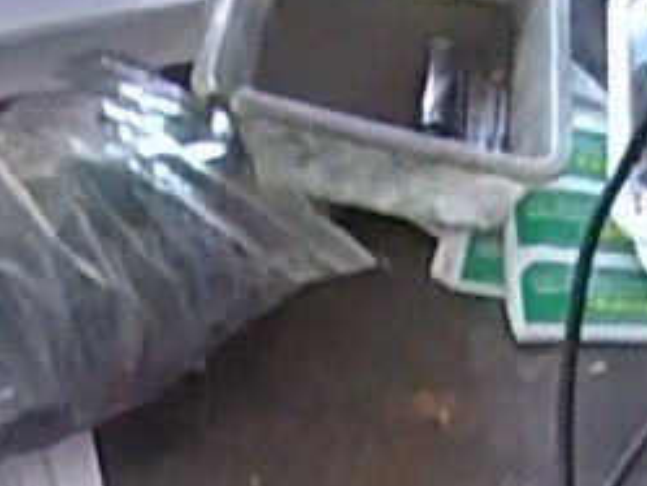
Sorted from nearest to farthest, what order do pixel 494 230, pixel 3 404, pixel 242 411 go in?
pixel 3 404 → pixel 242 411 → pixel 494 230

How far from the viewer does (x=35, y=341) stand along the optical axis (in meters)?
0.75

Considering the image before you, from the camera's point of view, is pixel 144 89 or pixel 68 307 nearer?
pixel 68 307

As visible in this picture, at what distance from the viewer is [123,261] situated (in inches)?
30.76

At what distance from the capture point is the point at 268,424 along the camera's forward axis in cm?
80.9

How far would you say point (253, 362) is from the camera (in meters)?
0.84

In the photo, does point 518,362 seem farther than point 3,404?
Yes

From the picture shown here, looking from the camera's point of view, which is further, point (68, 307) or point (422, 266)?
point (422, 266)

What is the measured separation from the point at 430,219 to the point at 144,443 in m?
0.23

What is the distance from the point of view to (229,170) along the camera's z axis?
0.84m

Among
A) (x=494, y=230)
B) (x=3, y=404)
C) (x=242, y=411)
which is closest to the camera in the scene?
(x=3, y=404)

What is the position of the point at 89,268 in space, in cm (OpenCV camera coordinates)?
(-11.8, 1.3, 77.2)

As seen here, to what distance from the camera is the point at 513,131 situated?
3.130 ft

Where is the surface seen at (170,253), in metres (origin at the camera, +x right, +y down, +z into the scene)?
(-0.079, 0.005, 0.790)

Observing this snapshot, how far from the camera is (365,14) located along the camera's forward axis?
40.48 inches

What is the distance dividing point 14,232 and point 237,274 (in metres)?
0.12

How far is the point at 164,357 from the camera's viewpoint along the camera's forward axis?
784 millimetres

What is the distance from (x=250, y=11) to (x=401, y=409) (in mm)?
267

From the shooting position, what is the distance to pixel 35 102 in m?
0.84

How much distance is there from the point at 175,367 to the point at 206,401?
0.04 m

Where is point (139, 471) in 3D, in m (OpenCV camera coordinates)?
(-0.095, 0.118, 0.787)

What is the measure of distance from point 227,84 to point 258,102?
22 mm

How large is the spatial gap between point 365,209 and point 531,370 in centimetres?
14.4
